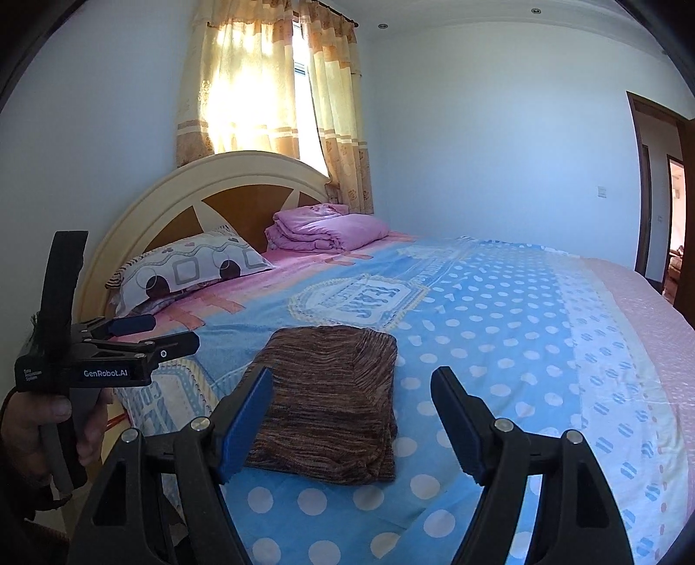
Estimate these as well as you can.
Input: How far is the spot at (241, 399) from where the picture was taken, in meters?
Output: 0.092 meters or so.
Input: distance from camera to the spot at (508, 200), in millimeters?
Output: The spot at (508, 200) sits about 1858 millimeters away.
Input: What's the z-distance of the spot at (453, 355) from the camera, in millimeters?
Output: Looks like 411 millimeters.
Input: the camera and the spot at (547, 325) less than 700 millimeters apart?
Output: yes
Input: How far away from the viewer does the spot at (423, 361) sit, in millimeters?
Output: 404 millimeters or so.
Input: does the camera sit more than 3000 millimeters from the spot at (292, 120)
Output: no
